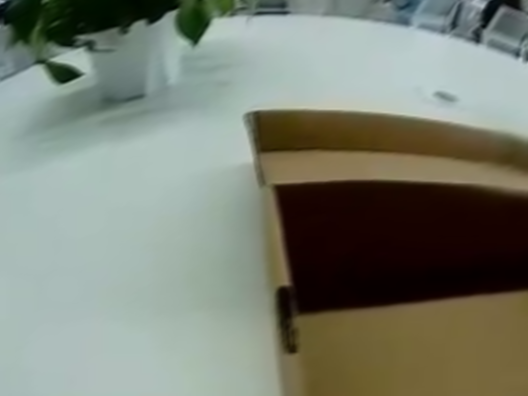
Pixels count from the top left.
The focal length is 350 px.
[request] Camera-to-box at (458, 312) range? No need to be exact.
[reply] The box at (458, 312) lies at roughly 211 mm from the camera.
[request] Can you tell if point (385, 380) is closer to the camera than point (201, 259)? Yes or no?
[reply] yes
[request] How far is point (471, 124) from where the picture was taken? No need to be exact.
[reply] Relative to the camera, point (471, 124) sits at a depth of 439 mm.
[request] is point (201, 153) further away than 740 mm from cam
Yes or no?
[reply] no
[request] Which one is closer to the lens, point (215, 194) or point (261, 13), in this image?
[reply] For point (215, 194) versus point (261, 13), closer to the camera is point (215, 194).
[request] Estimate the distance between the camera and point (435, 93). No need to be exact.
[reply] The estimated depth of point (435, 93) from the camera is 513 mm.
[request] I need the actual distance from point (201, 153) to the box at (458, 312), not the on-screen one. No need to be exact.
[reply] distance from point (201, 153) to the box at (458, 312) is roughly 289 mm
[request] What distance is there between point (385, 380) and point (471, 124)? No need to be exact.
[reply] The distance of point (385, 380) from point (471, 124) is about 417 mm.
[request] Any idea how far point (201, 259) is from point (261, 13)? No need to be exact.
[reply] Between point (201, 259) and point (261, 13), the distance is 3030 mm.
